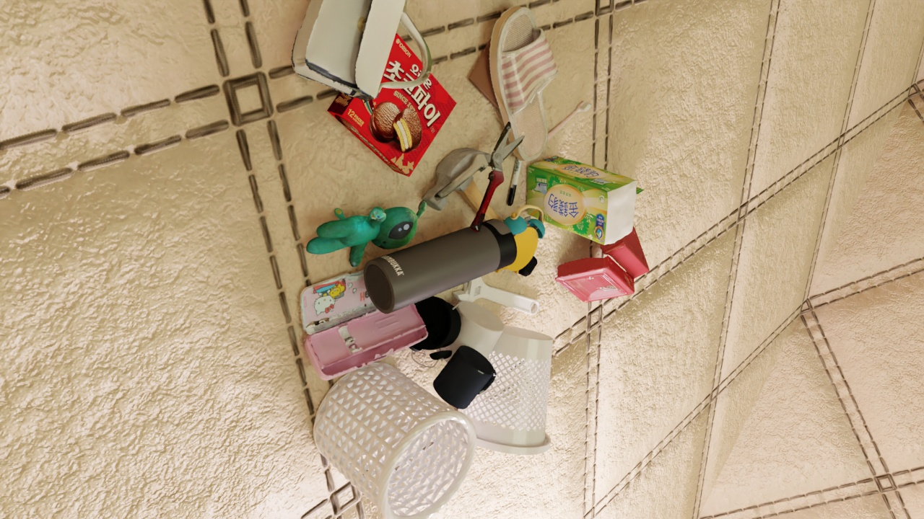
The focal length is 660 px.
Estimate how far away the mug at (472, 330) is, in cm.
115.5
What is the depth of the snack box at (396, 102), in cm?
92.8
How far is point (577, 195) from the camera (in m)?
1.13
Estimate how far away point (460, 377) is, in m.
1.06
